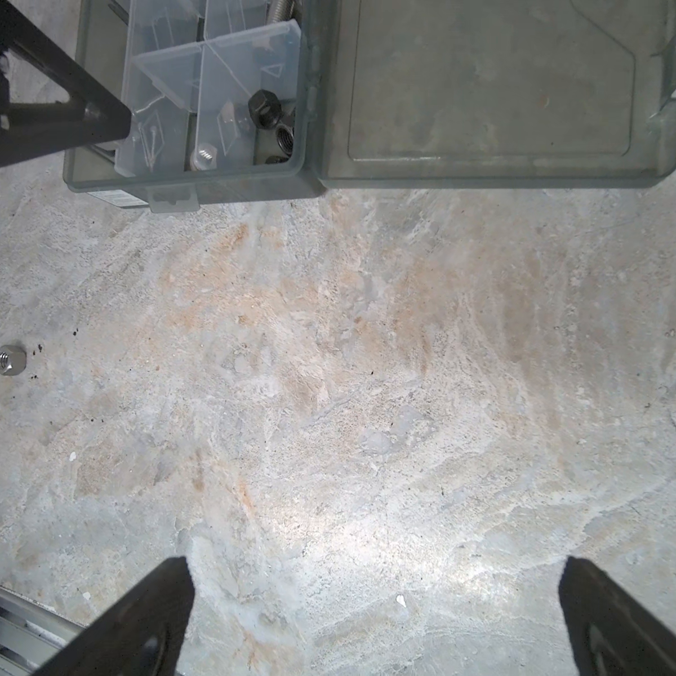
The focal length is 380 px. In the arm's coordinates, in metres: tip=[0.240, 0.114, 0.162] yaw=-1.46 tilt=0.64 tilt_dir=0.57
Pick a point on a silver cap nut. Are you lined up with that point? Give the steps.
Silver cap nut: pixel (10, 359)
Spot straight below the gripper: (446, 472)
Error right in the image ≈ -0.402 m
Error up in the image ≈ 0.081 m
Image right, in the arm's axes = (cos(yaw), sin(yaw)) = (cos(-1.46), sin(-1.46)) = (0.111, -0.994)
Image up, in the arm's axes = (-sin(yaw), cos(yaw)) = (0.994, 0.111)
Move = error right * image right + error up * image up = -0.402 * (0.111, -0.994) + 0.081 * (0.994, 0.111) = (0.036, 0.409) m
New position = tip + move = (0.240, 0.114) + (0.036, 0.409) = (0.276, 0.523) m
Distance to move = sqrt(0.036^2 + 0.409^2) = 0.411 m
Lined up (within 0.02 m)? 0.411 >= 0.02, so no
